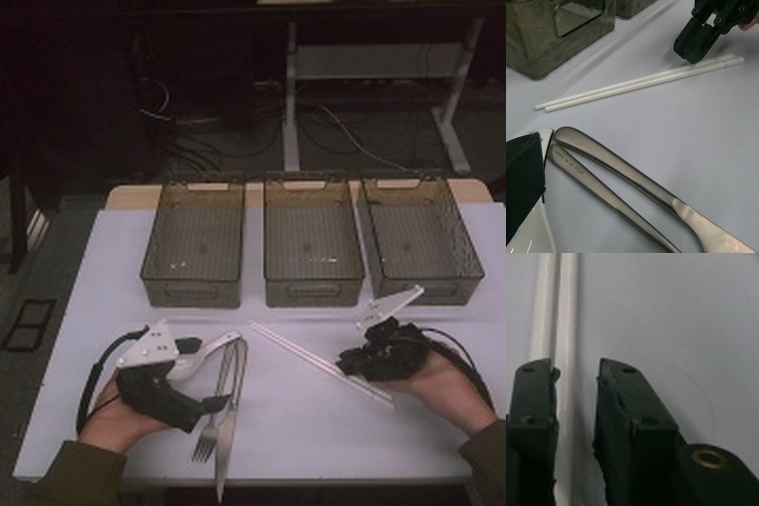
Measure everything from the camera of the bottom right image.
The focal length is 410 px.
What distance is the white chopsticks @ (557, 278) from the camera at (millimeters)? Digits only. 140
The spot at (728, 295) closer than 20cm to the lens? Yes.
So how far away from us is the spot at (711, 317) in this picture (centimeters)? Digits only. 13.9
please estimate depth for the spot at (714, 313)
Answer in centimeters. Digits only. 14.0
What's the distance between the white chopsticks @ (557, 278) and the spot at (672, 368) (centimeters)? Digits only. 5.0
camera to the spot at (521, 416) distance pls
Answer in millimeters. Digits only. 74
